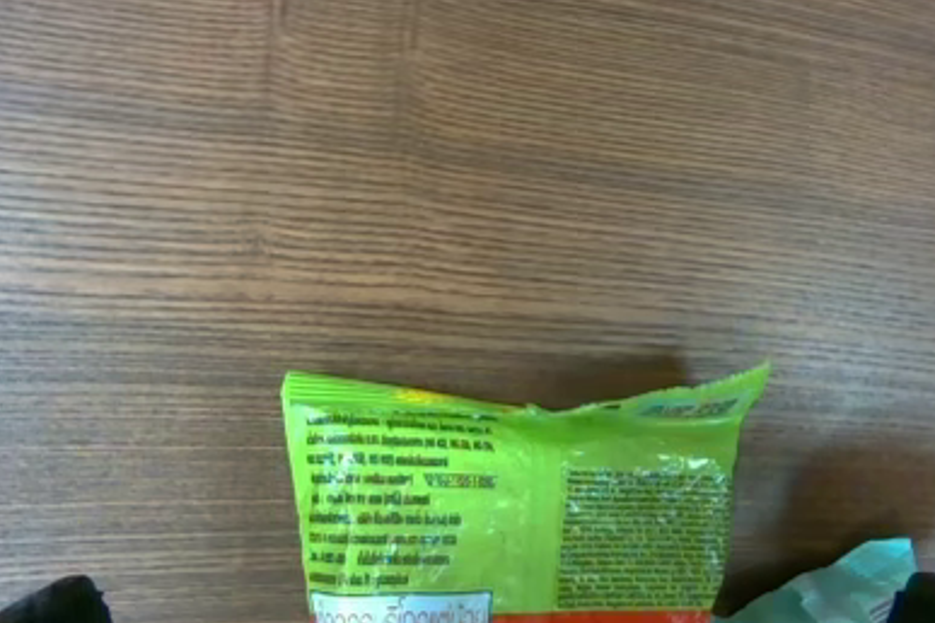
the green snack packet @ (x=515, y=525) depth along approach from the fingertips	94 millimeters
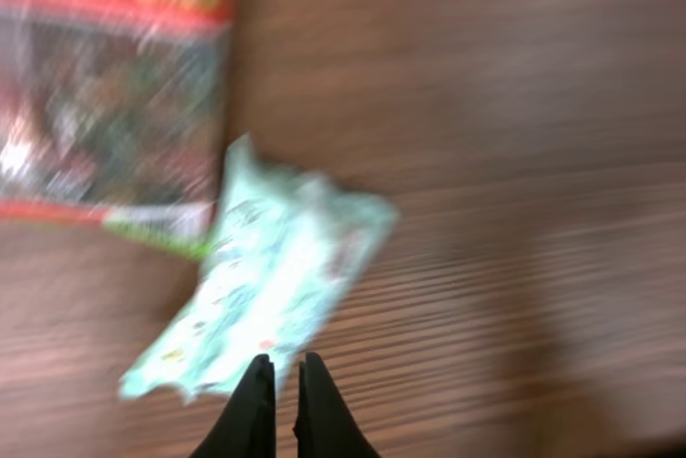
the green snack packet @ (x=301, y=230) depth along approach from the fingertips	103 millimeters
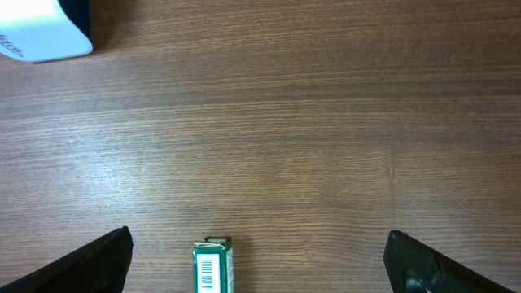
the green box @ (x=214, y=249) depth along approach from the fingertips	79 millimeters
